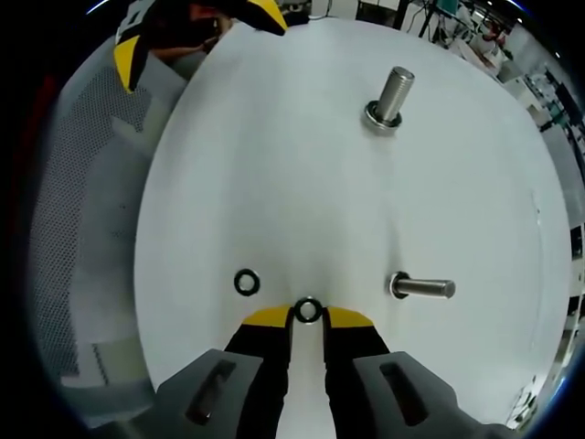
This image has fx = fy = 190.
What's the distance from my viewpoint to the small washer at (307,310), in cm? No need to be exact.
Estimated at 12cm.

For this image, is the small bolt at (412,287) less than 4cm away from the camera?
Nope.

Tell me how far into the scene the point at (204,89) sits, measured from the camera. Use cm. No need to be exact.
Depth: 18cm.

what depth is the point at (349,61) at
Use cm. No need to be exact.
It's 19cm away.

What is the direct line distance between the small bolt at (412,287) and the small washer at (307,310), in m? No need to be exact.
It's about 0.07m.

